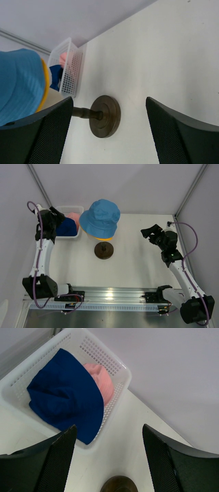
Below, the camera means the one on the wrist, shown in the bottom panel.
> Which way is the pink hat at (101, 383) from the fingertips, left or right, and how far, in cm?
2.8 cm to the left
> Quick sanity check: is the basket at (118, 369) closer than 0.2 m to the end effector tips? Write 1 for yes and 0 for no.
0
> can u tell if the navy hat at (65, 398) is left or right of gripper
left
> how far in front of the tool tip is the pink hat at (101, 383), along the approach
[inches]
10.6 in
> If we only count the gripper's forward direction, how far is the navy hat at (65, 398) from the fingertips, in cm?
17.0 cm
